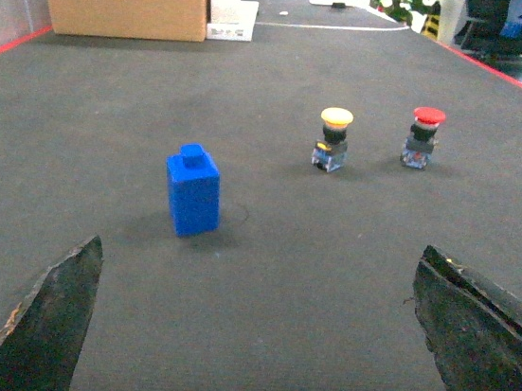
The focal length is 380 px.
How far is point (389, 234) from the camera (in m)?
0.420
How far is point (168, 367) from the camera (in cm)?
28.9
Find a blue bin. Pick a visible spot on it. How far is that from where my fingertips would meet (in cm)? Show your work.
Where the fingertips would meet: pixel (260, 259), depth ≈ 10.0 cm
Blue bin: pixel (192, 172), depth ≈ 38.0 cm
Forward = object depth − fingertip depth = 38.0 − 10.0 = 28.0 cm
Right of the fingertips ≈ -4.3 cm
Down from the fingertips ≈ -2.3 cm
Total distance = √(forward² + right² + down²) = √(28.0² + (-4.3)² + (-2.3)²) = 28.4 cm
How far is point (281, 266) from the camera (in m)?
0.376
